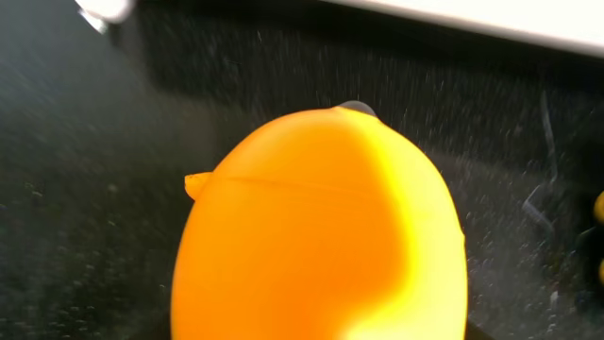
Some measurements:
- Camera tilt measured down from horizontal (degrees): 69
